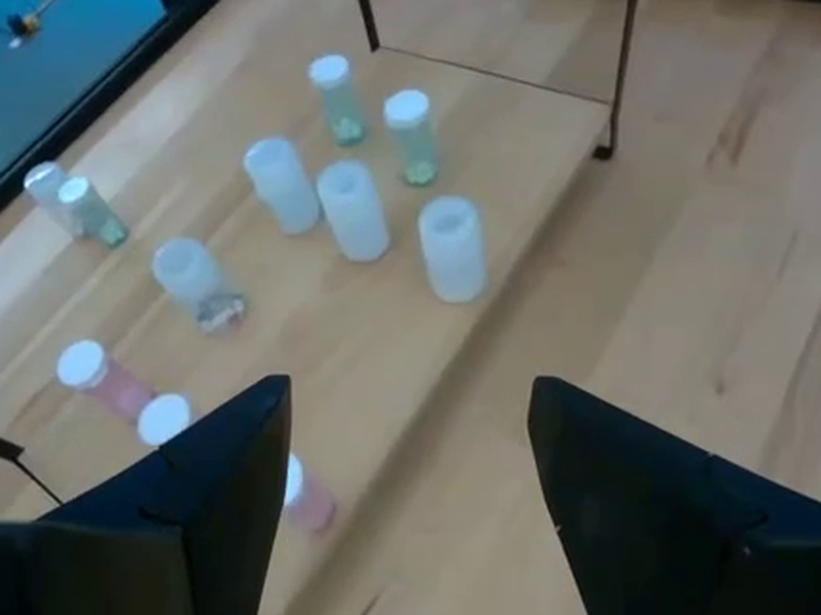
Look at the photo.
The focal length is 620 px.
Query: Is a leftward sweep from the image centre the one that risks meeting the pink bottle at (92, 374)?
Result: Yes
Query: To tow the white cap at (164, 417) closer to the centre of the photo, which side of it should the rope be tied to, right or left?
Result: Right
